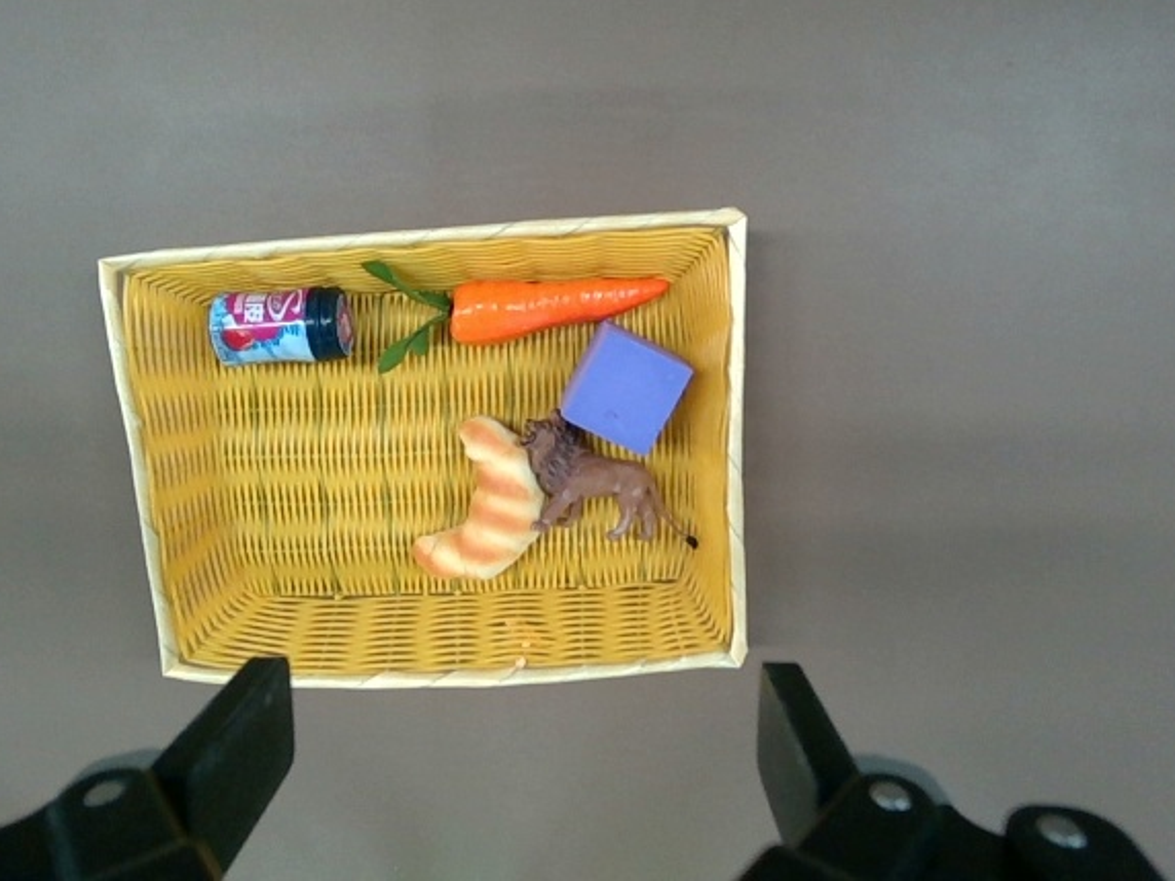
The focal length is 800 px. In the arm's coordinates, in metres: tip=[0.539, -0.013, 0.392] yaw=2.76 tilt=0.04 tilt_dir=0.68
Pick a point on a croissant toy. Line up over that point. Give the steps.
Croissant toy: at (483, 504)
Spot straight below the gripper: (574, 408)
Error right in the picture ≈ -0.062 m
Error up in the picture ≈ -0.070 m
Picture right, in the arm's axes = (cos(yaw), sin(yaw)) = (cos(2.76), sin(2.76)) = (-0.928, 0.372)
Picture up, in the arm's axes = (-sin(yaw), cos(yaw)) = (-0.372, -0.928)
Move = error right · picture right + error up · picture up = -0.062 · (-0.928, 0.372) + (-0.070) · (-0.372, -0.928) = (0.084, 0.042) m
New position = tip + move = (0.539, -0.013) + (0.084, 0.042) = (0.623, 0.029) m
Length of the move = √(0.084² + 0.042²) = 0.094 m
Lined up before the move (within 0.02 m)? 0.094 ≥ 0.02, so no
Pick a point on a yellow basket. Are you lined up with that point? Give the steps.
Yellow basket: at (736, 430)
Spot straight below the gripper: (574, 408)
Error right in the picture ≈ 0.099 m
Error up in the picture ≈ -0.015 m
Picture right, in the arm's axes = (cos(yaw), sin(yaw)) = (cos(2.76), sin(2.76)) = (-0.928, 0.372)
Picture up, in the arm's axes = (-sin(yaw), cos(yaw)) = (-0.372, -0.928)
Move = error right · picture right + error up · picture up = 0.099 · (-0.928, 0.372) + (-0.015) · (-0.372, -0.928) = (-0.086, 0.051) m
New position = tip + move = (0.539, -0.013) + (-0.086, 0.051) = (0.453, 0.038) m
Length of the move = √((-0.086)² + 0.051²) = 0.100 m
Lined up (within 0.02 m)? 0.100 ≥ 0.02, so no
